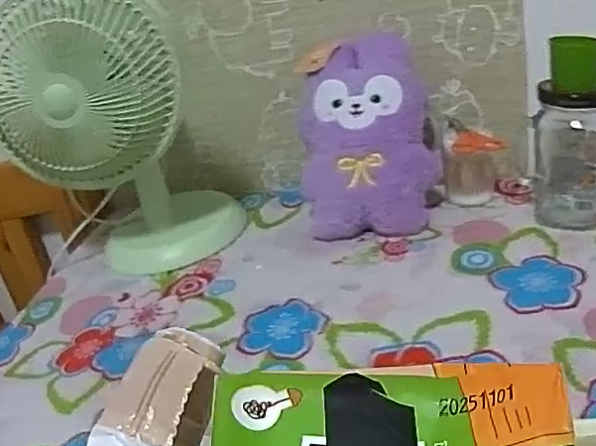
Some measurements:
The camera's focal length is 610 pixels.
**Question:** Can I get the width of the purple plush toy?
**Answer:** 12.4cm

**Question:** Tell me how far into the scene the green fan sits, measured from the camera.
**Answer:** 45.0cm

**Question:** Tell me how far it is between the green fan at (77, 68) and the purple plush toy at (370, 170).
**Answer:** 29.7cm

